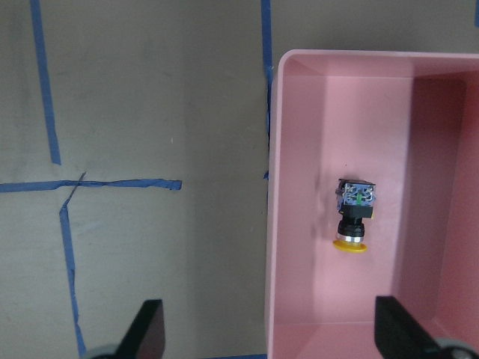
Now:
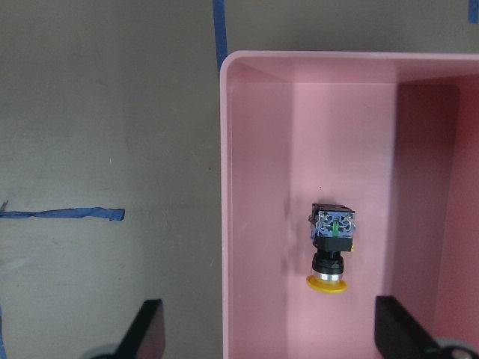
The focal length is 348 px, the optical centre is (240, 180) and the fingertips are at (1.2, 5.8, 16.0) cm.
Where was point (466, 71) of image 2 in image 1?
[471, 68]
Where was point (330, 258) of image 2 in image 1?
[354, 224]
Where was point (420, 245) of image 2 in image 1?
[429, 216]
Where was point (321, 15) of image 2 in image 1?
[351, 18]
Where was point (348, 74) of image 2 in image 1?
[374, 69]
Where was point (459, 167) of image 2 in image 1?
[464, 151]
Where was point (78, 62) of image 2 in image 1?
[149, 57]
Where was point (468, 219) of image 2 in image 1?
[471, 194]
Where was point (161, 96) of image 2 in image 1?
[216, 86]
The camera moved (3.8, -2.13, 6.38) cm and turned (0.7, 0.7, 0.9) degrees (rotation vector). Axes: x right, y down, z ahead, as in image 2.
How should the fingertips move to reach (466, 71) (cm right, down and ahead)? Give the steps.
In image 1: (471, 68)
Lens distortion: small
Without the rotation = (471, 68) rotated by (-0.7, -0.7, -0.9) degrees = (462, 70)
Shift in x = 462 - 466 = -4 px, too small to triangulate
Estimated depth ≈ 26.7 cm
Right of the camera ≈ 17.5 cm
Down from the camera ≈ -8.5 cm
Offset = (right, down, depth) - fingertips = (17.5, -8.5, 26.7) - (1.2, 5.8, 16.0) = (16.3, -14.3, 10.7) cm
Between the fingers? no
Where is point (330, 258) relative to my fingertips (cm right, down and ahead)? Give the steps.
In image 1: (354, 224)
Lens distortion: small
Without the rotation = (354, 224) rotated by (-0.7, -0.7, -0.9) degrees = (350, 226)
Shift in y = 226 - 258 = -32 px
Pixels from centre = 226 - 180 = 46 px
Depth = (focal length * move down - pixels from centre * move ahead) / shift = (348 * (-2.13) - 46 * 6.38) / (-32) = (-741.24 - 293.48) / (-32) = -1034.72 / (-32) = 32.3 cm
Right of the camera = (x - centre x) * depth / focal length = (330 - 240) * 32.3 / 348 = 8.4 cm
Down from the camera = (y - centre y) * depth / focal length = (258 - 180) * 32.3 / 348 = 7.2 cm
Offset = (right, down, depth) - fingertips = (8.4, 7.2, 32.3) - (1.2, 5.8, 16.0) = (7.2, 1.4, 16.3) cm
Between the fingers? no
